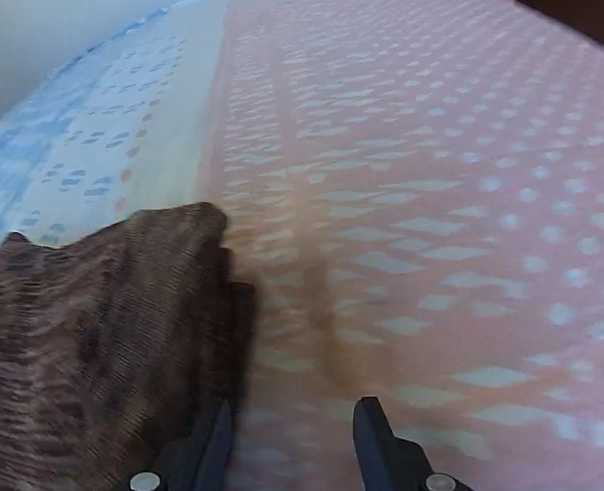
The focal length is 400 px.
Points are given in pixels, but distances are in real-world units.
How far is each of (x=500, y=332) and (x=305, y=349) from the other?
7.0cm

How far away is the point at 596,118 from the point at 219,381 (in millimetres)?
247

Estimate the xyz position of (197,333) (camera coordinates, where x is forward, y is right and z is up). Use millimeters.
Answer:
(134, -37, -30)

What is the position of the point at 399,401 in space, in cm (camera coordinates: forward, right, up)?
(11.5, 3.1, -4.8)

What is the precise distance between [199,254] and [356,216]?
0.072 meters

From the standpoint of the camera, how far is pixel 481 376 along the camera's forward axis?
112 mm

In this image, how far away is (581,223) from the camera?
137mm

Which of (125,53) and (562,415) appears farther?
(125,53)

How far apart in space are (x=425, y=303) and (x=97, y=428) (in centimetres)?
12.3

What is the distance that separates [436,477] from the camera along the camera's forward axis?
7.0 centimetres

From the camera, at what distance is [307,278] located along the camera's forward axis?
0.161m

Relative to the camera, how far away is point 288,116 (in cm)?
25.9

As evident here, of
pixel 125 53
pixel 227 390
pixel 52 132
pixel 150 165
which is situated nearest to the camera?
pixel 227 390

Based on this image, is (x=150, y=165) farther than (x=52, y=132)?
No

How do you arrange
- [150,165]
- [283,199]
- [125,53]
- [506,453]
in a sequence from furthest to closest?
[125,53] → [150,165] → [283,199] → [506,453]

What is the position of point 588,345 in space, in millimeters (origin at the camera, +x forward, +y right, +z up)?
(105, 97, -30)

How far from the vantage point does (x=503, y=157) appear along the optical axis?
0.575 feet

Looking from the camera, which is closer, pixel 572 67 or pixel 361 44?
pixel 572 67

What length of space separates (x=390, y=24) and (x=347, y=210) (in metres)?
0.269

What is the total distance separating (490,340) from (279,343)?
76 millimetres

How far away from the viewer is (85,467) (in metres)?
0.098

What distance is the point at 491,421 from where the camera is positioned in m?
0.101

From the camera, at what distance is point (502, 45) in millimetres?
264
